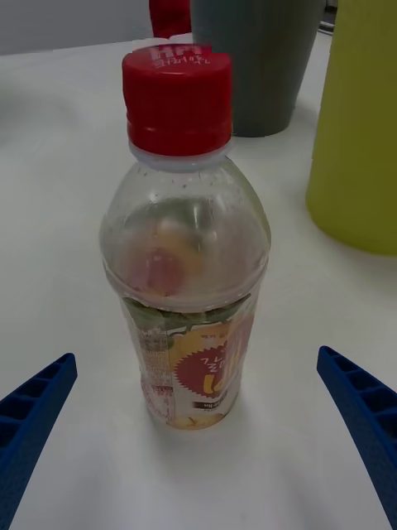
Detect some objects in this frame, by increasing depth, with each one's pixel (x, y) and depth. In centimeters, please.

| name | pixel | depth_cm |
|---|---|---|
| red object | [177, 98] | 8.0 |
| plastic bottle | [185, 237] | 10.4 |
| yellow-green cup | [351, 193] | 30.0 |
| dark green cup | [269, 43] | 40.8 |
| red object | [169, 18] | 98.8 |

